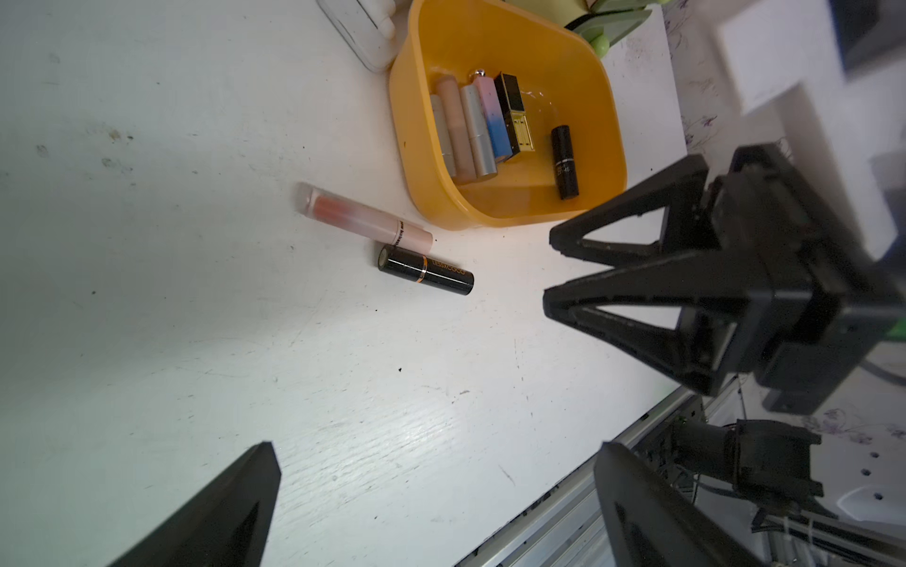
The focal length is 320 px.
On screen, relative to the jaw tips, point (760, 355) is higher.
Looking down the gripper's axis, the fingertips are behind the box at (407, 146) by 188 millimetres.
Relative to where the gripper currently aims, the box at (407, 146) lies 29 millimetres to the left and 64 millimetres up.
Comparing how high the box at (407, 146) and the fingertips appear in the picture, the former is higher.
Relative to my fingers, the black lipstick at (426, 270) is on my left.
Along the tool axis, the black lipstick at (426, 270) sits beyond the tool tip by 153 millimetres.
